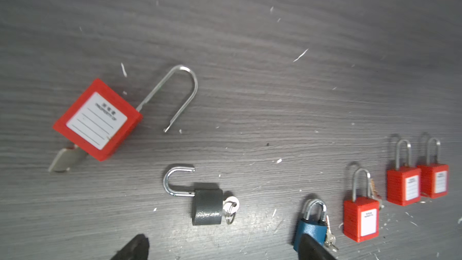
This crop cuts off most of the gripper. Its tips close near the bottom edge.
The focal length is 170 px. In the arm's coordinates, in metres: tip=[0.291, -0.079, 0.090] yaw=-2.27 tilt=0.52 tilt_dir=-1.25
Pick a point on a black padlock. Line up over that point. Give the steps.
Black padlock: at (211, 208)
Where the gripper would land: (197, 201)
Offset right in the picture ≈ 0.014 m
Offset up in the picture ≈ -0.008 m
Picture right, in the arm's axes = (cos(yaw), sin(yaw)) = (cos(-2.27), sin(-2.27)) = (-0.644, -0.765)
Picture up, in the arm's axes = (-sin(yaw), cos(yaw)) = (0.765, -0.644)
Move = offset right * picture right + offset up * picture up = 0.014 * (-0.644, -0.765) + (-0.008) * (0.765, -0.644) = (-0.015, -0.006) m
New position = tip + move = (0.291, -0.079) + (-0.015, -0.006) = (0.276, -0.085) m
Length of the move = sqrt((-0.015)^2 + (-0.006)^2) = 0.016 m
Lined up already (within 0.02 m)? 0.016 < 0.02, so yes
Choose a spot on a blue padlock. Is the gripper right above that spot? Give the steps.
Blue padlock: at (313, 227)
Where the gripper would land: (197, 201)
Offset right in the picture ≈ 0.135 m
Offset up in the picture ≈ -0.043 m
Picture right, in the arm's axes = (cos(yaw), sin(yaw)) = (cos(-2.27), sin(-2.27)) = (-0.644, -0.765)
Picture up, in the arm's axes = (-sin(yaw), cos(yaw)) = (0.765, -0.644)
Move = offset right * picture right + offset up * picture up = 0.135 * (-0.644, -0.765) + (-0.043) * (0.765, -0.644) = (-0.120, -0.076) m
New position = tip + move = (0.291, -0.079) + (-0.120, -0.076) = (0.171, -0.155) m
Length of the move = sqrt((-0.120)^2 + (-0.076)^2) = 0.142 m
Lined up (within 0.02 m)? 0.142 >= 0.02, so no
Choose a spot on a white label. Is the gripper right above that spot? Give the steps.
White label: at (98, 120)
Where the gripper would land: (197, 201)
Offset right in the picture ≈ -0.076 m
Offset up in the picture ≈ 0.068 m
Picture right, in the arm's axes = (cos(yaw), sin(yaw)) = (cos(-2.27), sin(-2.27)) = (-0.644, -0.765)
Picture up, in the arm's axes = (-sin(yaw), cos(yaw)) = (0.765, -0.644)
Move = offset right * picture right + offset up * picture up = -0.076 * (-0.644, -0.765) + 0.068 * (0.765, -0.644) = (0.101, 0.014) m
New position = tip + move = (0.291, -0.079) + (0.101, 0.014) = (0.392, -0.065) m
Length of the move = sqrt(0.101^2 + 0.014^2) = 0.102 m
Lined up (within 0.02 m)? 0.102 >= 0.02, so no
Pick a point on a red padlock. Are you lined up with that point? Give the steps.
Red padlock: at (402, 177)
Where the gripper would land: (197, 201)
Offset right in the picture ≈ 0.284 m
Offset up in the picture ≈ 0.004 m
Picture right, in the arm's axes = (cos(yaw), sin(yaw)) = (cos(-2.27), sin(-2.27)) = (-0.644, -0.765)
Picture up, in the arm's axes = (-sin(yaw), cos(yaw)) = (0.765, -0.644)
Move = offset right * picture right + offset up * picture up = 0.284 * (-0.644, -0.765) + 0.004 * (0.765, -0.644) = (-0.180, -0.220) m
New position = tip + move = (0.291, -0.079) + (-0.180, -0.220) = (0.111, -0.299) m
Length of the move = sqrt((-0.180)^2 + (-0.220)^2) = 0.284 m
Lined up (within 0.02 m)? 0.284 >= 0.02, so no
